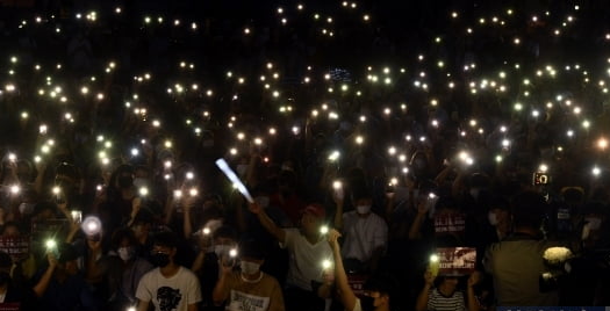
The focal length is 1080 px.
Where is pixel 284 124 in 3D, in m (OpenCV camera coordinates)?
(-0.34, -0.50, 17.39)

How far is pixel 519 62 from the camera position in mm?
22923

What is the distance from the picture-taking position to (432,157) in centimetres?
1434

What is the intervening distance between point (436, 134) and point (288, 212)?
15.7 ft

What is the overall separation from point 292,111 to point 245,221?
7817 mm

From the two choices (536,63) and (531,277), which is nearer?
(531,277)

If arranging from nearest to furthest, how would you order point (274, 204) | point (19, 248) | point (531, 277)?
1. point (531, 277)
2. point (19, 248)
3. point (274, 204)

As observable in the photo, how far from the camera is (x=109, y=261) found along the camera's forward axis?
941 cm

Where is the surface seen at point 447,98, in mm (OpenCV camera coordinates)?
(2503, -1007, 18910)

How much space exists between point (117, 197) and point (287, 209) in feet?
5.95

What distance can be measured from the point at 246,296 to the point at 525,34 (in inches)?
684

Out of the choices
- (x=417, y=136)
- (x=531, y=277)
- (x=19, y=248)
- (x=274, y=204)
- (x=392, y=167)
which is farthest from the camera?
(x=417, y=136)

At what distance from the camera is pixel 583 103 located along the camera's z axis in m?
18.1

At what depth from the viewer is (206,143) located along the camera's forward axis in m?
15.0

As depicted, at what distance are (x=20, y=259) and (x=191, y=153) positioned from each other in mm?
6280

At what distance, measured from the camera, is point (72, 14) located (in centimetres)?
2716

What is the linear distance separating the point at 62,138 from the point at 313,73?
29.1ft

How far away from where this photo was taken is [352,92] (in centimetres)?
2025

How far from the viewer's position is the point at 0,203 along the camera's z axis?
11786 millimetres

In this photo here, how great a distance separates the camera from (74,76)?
21.3 m

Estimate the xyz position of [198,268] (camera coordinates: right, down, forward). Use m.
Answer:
(-0.93, 0.99, 9.36)

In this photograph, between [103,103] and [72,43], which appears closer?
[103,103]

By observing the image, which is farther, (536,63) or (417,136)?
(536,63)
